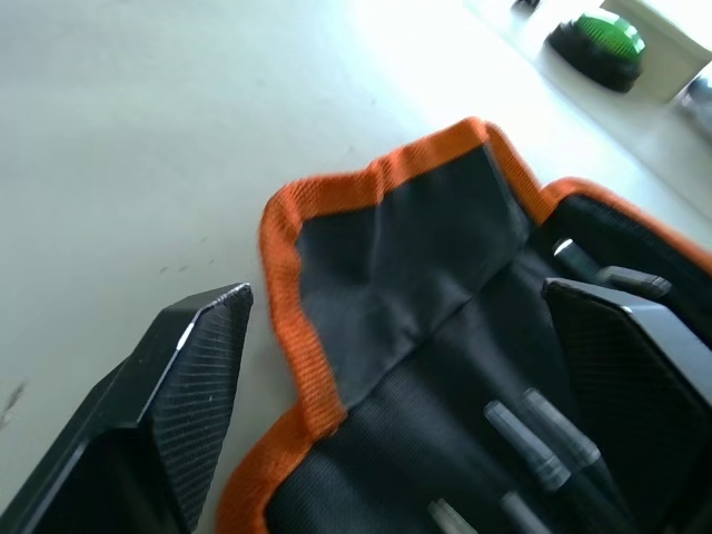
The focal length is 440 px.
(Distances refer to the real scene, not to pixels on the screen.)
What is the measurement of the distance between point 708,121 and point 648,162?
0.127 m

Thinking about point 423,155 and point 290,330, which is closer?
point 290,330

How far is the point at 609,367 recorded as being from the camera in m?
0.074

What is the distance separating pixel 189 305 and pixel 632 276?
15.8 cm

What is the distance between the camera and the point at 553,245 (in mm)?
170

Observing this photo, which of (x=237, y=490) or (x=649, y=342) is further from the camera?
(x=237, y=490)

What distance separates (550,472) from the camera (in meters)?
0.112

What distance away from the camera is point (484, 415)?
4.66 inches

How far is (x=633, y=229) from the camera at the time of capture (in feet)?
0.570

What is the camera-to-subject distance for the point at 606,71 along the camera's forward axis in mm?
326

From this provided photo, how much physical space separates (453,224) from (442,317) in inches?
1.59

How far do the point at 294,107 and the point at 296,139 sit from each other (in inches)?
0.97

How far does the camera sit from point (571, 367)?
90mm

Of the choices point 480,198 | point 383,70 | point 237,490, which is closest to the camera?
point 237,490

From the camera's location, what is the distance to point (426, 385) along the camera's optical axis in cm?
11.7

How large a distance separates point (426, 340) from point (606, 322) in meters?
0.057

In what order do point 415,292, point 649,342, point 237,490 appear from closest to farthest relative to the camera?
point 649,342
point 237,490
point 415,292

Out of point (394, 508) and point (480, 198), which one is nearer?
point (394, 508)

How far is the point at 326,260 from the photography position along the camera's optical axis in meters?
0.126

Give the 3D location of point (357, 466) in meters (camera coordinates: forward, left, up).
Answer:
(0.098, -0.001, -0.045)

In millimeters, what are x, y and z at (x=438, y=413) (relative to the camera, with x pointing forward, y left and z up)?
(114, -22, -39)

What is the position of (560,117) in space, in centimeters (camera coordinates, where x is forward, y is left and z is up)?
(27.7, -13.2, 9.4)

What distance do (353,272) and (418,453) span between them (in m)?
0.052
